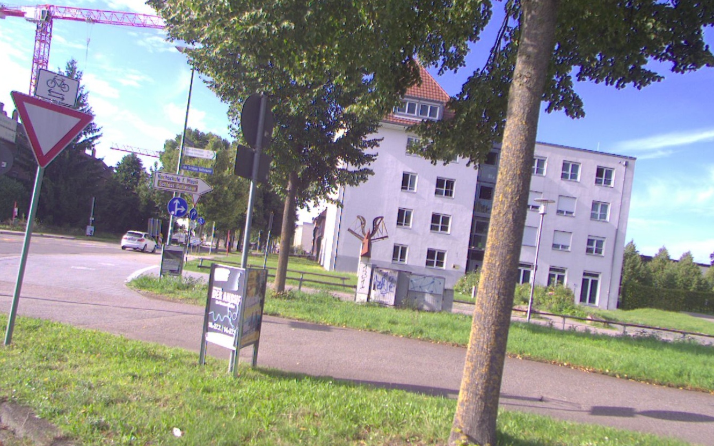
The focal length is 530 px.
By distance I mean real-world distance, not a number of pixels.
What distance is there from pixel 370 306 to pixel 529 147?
511 inches

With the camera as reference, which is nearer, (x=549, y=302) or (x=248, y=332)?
(x=248, y=332)

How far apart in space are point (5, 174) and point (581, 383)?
11041 millimetres

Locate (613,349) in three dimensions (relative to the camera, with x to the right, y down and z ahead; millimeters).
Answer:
(6293, 2985, 12772)

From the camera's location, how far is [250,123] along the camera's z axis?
19.4 feet

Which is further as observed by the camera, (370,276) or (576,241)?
(576,241)

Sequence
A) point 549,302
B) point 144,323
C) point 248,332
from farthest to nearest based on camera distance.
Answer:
point 549,302 > point 144,323 > point 248,332

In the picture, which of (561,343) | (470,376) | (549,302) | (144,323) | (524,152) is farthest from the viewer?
(549,302)

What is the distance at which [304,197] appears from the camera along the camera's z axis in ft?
55.4

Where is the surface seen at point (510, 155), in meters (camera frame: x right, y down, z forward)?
(1.26, -0.53, 4.40)

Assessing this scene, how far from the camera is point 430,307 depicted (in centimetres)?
1707

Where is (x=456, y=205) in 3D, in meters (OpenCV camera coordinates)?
(7.72, -1.29, 41.54)

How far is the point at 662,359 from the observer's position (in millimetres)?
10791

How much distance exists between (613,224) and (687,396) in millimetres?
37982

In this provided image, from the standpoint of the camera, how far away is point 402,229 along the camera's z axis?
41.0m

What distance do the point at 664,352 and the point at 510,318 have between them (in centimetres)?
1083

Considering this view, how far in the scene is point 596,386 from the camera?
26.3 feet

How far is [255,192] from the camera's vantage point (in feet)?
19.7

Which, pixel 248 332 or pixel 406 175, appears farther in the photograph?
pixel 406 175

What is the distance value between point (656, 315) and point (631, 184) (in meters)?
10.3

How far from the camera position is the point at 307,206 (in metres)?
17.4

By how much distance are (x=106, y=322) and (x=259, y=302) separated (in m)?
3.67

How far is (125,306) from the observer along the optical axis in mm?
10494
